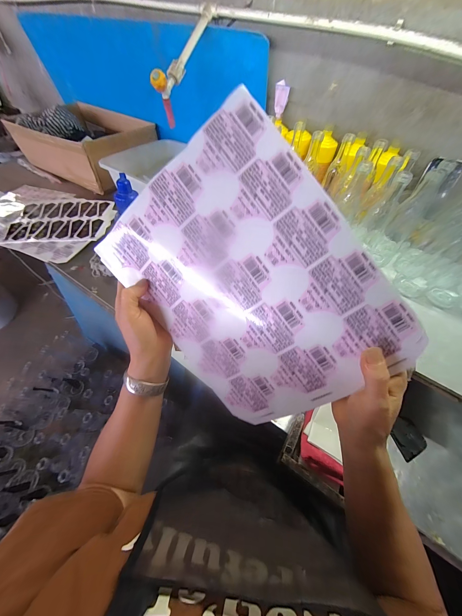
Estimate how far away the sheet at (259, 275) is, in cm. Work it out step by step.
Edge pixels: (217, 108), (415, 366)
Real size ≈ 36.2 cm
Size in the image = √((415 - 217)² + (366 - 108)²) = 325 px
Focal length ≈ 220 px
Distance from the camera = focal length × real size / size in the image = 220 × 36.2 / 325 = 24.5 cm
